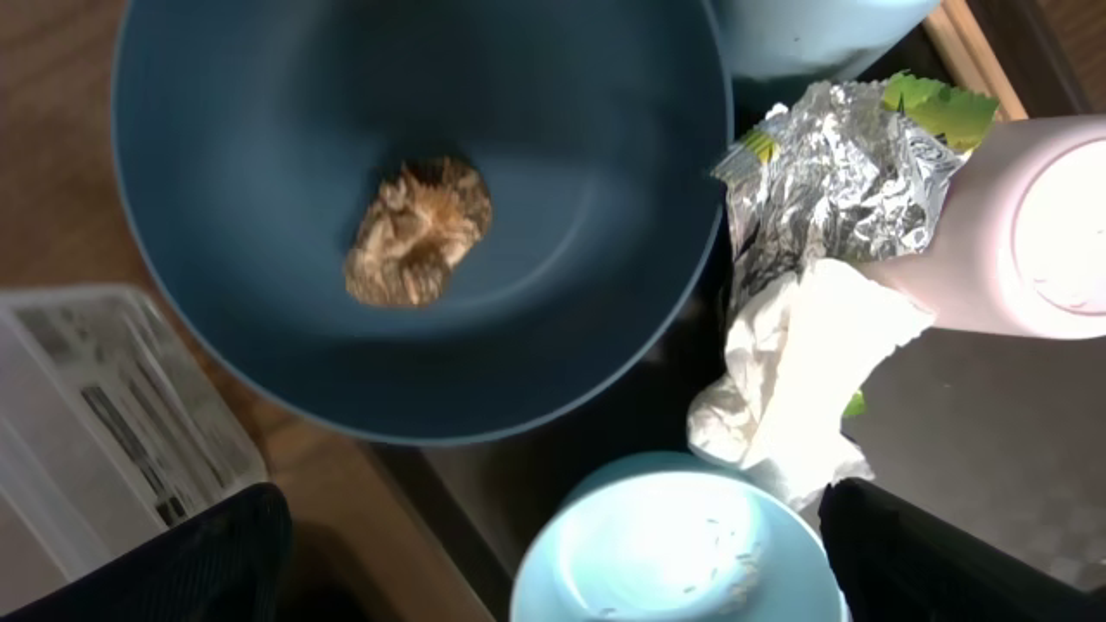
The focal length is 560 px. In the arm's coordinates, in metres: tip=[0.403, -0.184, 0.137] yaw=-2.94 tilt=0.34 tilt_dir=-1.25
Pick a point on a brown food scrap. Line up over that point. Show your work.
Brown food scrap: at (427, 218)
Spot straight below the gripper: (566, 375)
Error right in the picture ≈ -0.051 m
Error up in the picture ≈ 0.054 m
Picture right, in the arm's axes = (cos(yaw), sin(yaw)) = (cos(-2.94), sin(-2.94)) = (-0.980, -0.200)
Picture up, in the arm's axes = (-sin(yaw), cos(yaw)) = (0.200, -0.980)
Move = error right * picture right + error up * picture up = -0.051 * (-0.980, -0.200) + 0.054 * (0.200, -0.980) = (0.061, -0.043) m
New position = tip + move = (0.403, -0.184) + (0.061, -0.043) = (0.464, -0.227) m
Distance to move = sqrt(0.061^2 + (-0.043)^2) = 0.075 m
Lined up before the move (within 0.02 m)? 0.075 >= 0.02, so no
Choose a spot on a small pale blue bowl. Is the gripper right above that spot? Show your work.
Small pale blue bowl: at (669, 545)
Spot straight below the gripper: (566, 375)
Error right in the picture ≈ 0.044 m
Error up in the picture ≈ -0.080 m
Picture right, in the arm's axes = (cos(yaw), sin(yaw)) = (cos(-2.94), sin(-2.94)) = (-0.980, -0.200)
Picture up, in the arm's axes = (-sin(yaw), cos(yaw)) = (0.200, -0.980)
Move = error right * picture right + error up * picture up = 0.044 * (-0.980, -0.200) + (-0.080) * (0.200, -0.980) = (-0.059, 0.070) m
New position = tip + move = (0.403, -0.184) + (-0.059, 0.070) = (0.344, -0.114) m
Distance to move = sqrt((-0.059)^2 + 0.070^2) = 0.092 m
Lined up (within 0.02 m)? 0.092 >= 0.02, so no
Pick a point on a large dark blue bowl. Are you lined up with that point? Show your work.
Large dark blue bowl: at (282, 94)
Spot straight below the gripper: (566, 375)
Error right in the picture ≈ -0.110 m
Error up in the picture ≈ 0.102 m
Picture right, in the arm's axes = (cos(yaw), sin(yaw)) = (cos(-2.94), sin(-2.94)) = (-0.980, -0.200)
Picture up, in the arm's axes = (-sin(yaw), cos(yaw)) = (0.200, -0.980)
Move = error right * picture right + error up * picture up = -0.110 * (-0.980, -0.200) + 0.102 * (0.200, -0.980) = (0.128, -0.078) m
New position = tip + move = (0.403, -0.184) + (0.128, -0.078) = (0.531, -0.262) m
Distance to move = sqrt(0.128^2 + (-0.078)^2) = 0.150 m
Lined up (within 0.02 m)? 0.150 >= 0.02, so no
